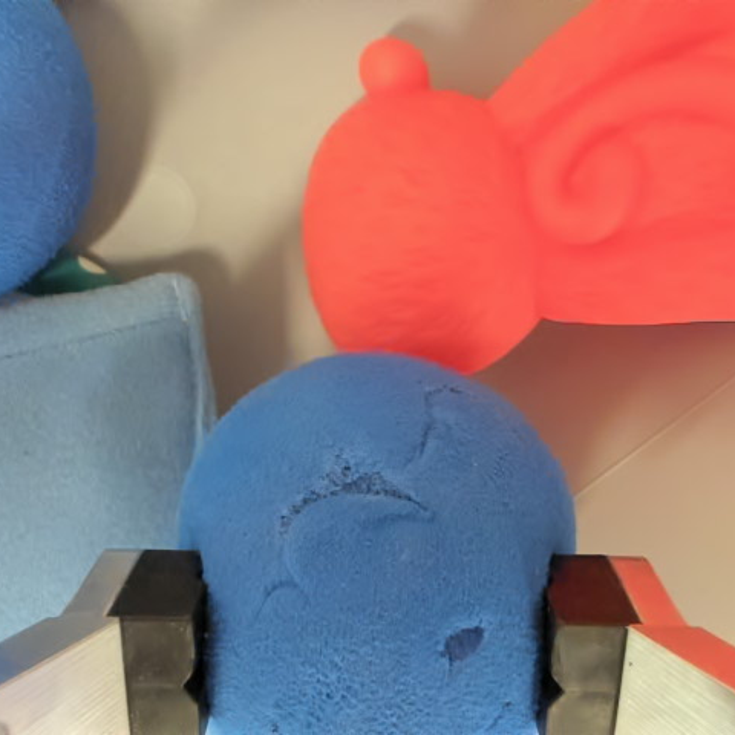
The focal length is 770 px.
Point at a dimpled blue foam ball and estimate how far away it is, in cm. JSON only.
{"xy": [375, 553], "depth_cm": 9.2}
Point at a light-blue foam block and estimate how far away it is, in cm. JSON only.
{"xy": [28, 460], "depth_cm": 12.0}
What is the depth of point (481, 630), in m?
0.093
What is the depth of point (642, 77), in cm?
10.9
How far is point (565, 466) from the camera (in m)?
0.150
